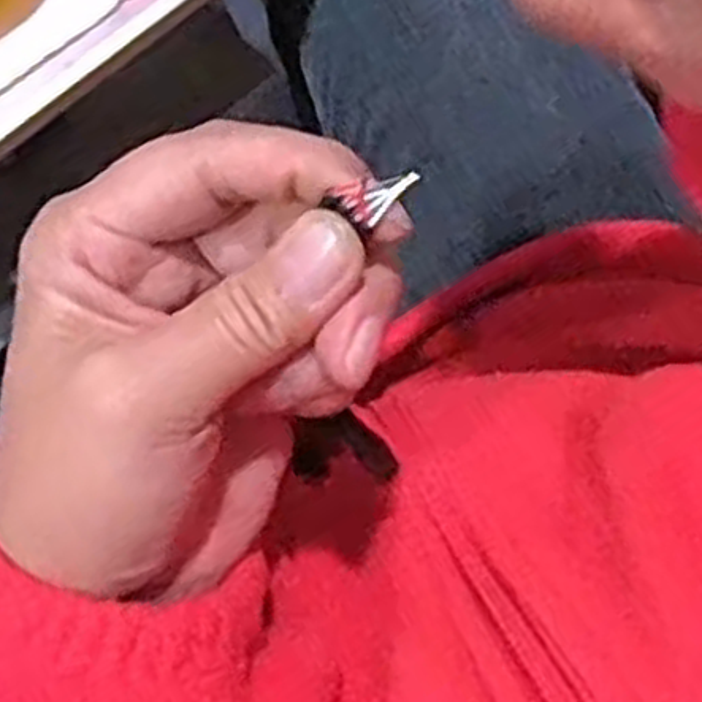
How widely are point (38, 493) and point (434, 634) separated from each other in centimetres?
11.2

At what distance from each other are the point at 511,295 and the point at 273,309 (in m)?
0.250

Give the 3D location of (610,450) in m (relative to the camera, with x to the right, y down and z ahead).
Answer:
(0.075, 0.028, 0.332)

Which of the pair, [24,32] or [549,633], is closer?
[549,633]

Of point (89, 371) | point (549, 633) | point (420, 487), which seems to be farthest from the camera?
point (420, 487)

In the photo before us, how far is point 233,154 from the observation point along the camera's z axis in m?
0.225

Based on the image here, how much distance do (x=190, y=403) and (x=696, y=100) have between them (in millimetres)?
144

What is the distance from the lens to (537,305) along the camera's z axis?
459mm

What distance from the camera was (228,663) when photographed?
0.253m

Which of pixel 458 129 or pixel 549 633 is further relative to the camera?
pixel 458 129

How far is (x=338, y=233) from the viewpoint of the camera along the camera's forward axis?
22.0cm

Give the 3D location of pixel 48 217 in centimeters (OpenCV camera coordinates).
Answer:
(-6.7, -2.9, 24.2)

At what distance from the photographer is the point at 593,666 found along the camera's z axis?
10.21 inches

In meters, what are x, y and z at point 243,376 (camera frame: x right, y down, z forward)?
(-0.022, 0.005, 0.227)

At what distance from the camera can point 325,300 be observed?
22.3 cm

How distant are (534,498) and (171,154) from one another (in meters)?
0.150

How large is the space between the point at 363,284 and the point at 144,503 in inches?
2.43

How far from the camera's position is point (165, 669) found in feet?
0.797

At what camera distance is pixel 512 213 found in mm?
493

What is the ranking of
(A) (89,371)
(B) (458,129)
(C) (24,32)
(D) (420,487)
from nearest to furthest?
(A) (89,371) → (D) (420,487) → (C) (24,32) → (B) (458,129)

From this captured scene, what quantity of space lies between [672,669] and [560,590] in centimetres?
3.7

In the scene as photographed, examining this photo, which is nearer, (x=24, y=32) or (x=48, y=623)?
(x=48, y=623)

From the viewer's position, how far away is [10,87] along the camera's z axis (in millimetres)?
427
